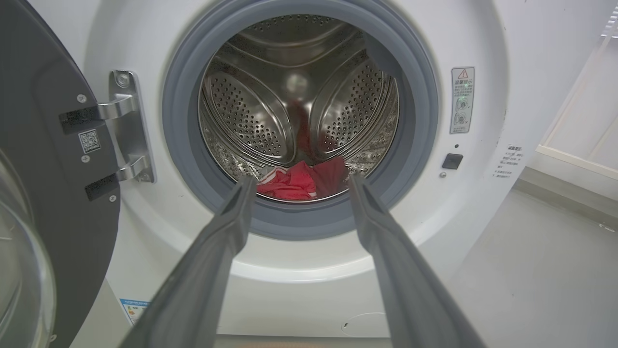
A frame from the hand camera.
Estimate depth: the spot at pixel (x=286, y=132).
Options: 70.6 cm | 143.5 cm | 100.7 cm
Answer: 70.6 cm
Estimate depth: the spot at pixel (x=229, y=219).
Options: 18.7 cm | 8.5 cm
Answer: 8.5 cm
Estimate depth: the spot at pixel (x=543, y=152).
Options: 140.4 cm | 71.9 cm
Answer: 140.4 cm
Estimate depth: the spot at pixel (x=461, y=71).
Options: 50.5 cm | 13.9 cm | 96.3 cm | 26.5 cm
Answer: 26.5 cm
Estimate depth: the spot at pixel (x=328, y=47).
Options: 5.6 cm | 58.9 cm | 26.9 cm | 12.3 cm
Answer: 58.9 cm
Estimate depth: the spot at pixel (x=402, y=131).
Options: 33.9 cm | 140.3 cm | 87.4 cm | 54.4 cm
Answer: 33.9 cm
